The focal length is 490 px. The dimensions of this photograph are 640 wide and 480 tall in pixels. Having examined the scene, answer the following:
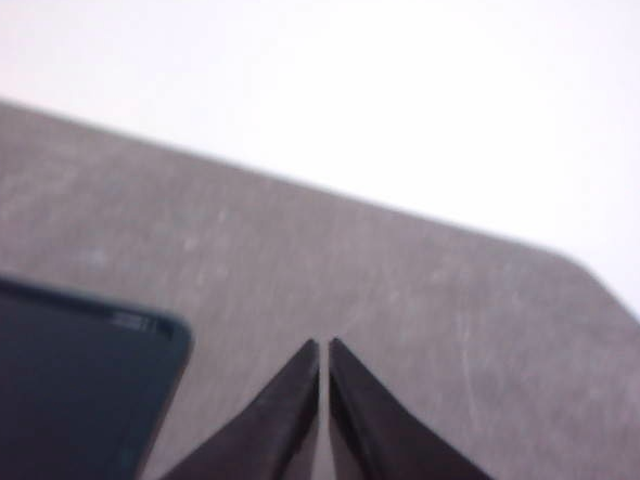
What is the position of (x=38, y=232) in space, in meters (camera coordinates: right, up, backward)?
(-0.242, 0.007, -0.424)

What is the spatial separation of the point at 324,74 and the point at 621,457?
0.532 m

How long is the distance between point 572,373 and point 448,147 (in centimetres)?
35.3

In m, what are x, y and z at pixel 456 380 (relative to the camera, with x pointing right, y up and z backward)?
(0.111, -0.115, -0.400)

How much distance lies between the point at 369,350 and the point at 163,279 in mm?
183

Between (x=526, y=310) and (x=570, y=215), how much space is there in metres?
0.253

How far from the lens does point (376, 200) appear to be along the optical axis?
739 millimetres

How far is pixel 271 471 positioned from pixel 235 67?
0.659 meters

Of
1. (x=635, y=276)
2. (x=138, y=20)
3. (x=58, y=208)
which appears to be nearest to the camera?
(x=58, y=208)

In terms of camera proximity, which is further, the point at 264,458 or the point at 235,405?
the point at 235,405

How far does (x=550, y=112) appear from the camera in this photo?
2.191ft

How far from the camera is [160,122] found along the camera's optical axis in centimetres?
70.5

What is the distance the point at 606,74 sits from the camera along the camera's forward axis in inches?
25.27

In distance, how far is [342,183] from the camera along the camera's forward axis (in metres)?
0.729

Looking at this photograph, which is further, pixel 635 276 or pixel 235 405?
pixel 635 276

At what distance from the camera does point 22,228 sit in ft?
1.389

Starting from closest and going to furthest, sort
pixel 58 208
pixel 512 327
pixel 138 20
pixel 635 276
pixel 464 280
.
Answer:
pixel 58 208
pixel 512 327
pixel 464 280
pixel 138 20
pixel 635 276

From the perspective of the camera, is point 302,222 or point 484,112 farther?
point 484,112

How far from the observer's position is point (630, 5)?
60.3cm

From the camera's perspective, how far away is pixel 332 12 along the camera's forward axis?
62.2 cm

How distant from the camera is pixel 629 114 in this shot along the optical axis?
2.179 ft

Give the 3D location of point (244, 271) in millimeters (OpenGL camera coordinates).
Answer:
(-72, -30, -464)

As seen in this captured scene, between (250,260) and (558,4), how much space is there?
19.54 inches
